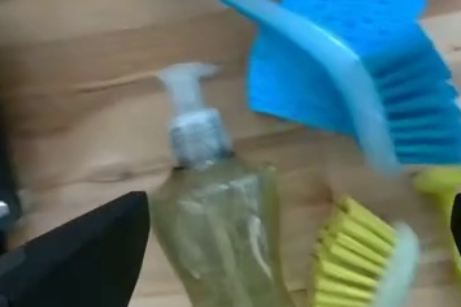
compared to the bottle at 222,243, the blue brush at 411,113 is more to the right in this shot.
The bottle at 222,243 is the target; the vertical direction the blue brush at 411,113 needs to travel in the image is down.
